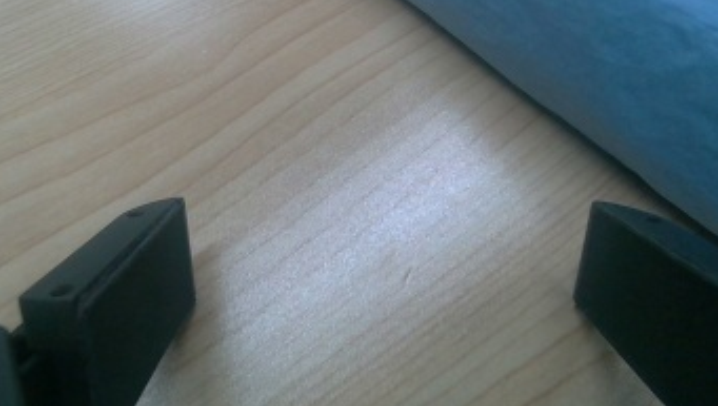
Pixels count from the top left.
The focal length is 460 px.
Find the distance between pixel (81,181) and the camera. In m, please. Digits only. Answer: 0.112
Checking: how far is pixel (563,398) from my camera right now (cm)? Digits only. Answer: 9.3
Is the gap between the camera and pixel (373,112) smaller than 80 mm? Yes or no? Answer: no
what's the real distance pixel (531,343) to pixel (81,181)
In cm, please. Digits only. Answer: 11.3
